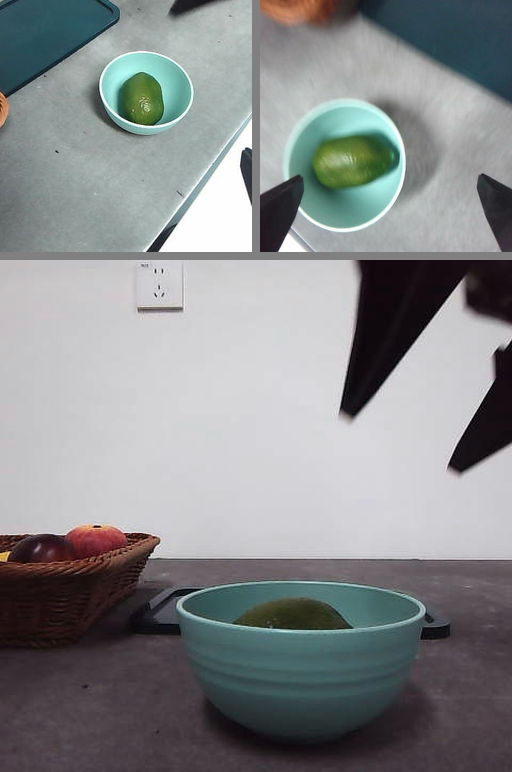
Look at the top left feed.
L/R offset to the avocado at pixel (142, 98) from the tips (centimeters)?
Right: 2.7 centimeters.

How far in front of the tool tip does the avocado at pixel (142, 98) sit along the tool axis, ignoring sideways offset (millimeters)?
280 millimeters.

